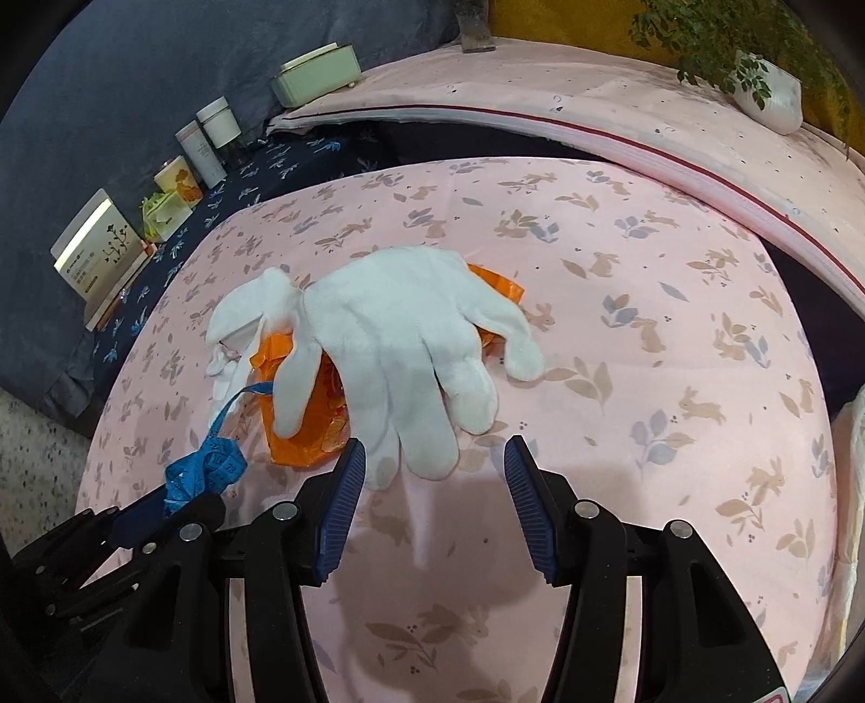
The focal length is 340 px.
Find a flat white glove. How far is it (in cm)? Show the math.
Position in the image: (400, 336)
Edge pixels: (308, 287), (448, 418)
Apparent span = sqrt((448 - 308)**2 + (418 - 287)**2) = 192 px
True span ~ 8.9 cm
Depth = focal length * true span / apparent span = 340 * 8.9 / 192 = 15.8 cm
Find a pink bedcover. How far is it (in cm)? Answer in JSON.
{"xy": [676, 352], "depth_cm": 14.5}
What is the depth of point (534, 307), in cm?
18.0
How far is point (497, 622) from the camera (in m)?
0.105
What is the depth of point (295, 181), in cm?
47.7
